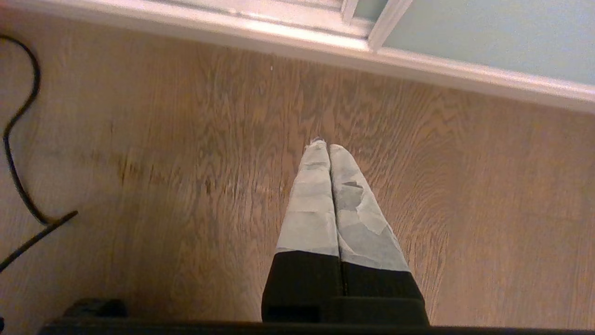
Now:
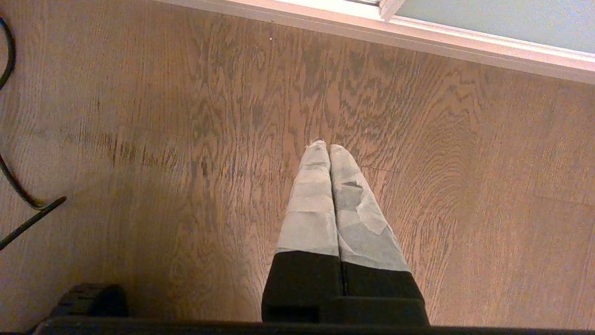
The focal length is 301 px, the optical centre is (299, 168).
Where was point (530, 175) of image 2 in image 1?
[515, 192]
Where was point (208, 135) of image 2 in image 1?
[212, 155]
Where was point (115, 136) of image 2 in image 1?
[125, 156]
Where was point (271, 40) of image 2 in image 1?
[272, 69]
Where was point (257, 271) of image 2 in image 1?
[257, 286]
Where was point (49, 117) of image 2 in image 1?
[65, 139]
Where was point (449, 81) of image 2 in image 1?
[434, 105]
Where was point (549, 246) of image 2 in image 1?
[539, 261]
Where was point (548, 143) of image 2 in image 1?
[529, 161]
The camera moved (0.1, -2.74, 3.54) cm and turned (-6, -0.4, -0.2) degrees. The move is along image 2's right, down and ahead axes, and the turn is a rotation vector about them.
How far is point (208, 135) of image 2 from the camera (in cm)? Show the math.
Same point in image 1: (212, 155)
Lens distortion: small
Corrected for the turn = (212, 155) rotated by (6, 0.4, 0.2) degrees = (214, 123)
Shift in y = 123 - 135 = -12 px
Pixels from centre = 123 - 168 = -45 px
Depth = (focal length · move down - pixels from centre · move ahead) / shift = (301 · (-2.74) - (-45) · 3.54) / (-12) = (-824.74 - (-159.3)) / (-12) = -665.44 / (-12) = 55.5 cm
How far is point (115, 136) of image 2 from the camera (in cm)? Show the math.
Same point in image 1: (125, 156)
Lens distortion: small
Corrected for the turn = (125, 156) rotated by (6, 0.4, 0.2) degrees = (126, 124)
Shift in y = 124 - 136 = -12 px
Pixels from centre = 124 - 168 = -44 px
Depth = (focal length · move down - pixels from centre · move ahead) / shift = (301 · (-2.74) - (-44) · 3.54) / (-12) = (-824.74 - (-155.76)) / (-12) = -668.98 / (-12) = 55.7 cm
